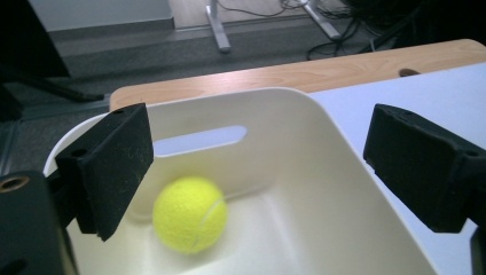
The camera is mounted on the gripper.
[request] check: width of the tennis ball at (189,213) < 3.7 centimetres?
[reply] nope
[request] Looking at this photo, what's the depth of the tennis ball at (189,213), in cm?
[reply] 21.6 centimetres
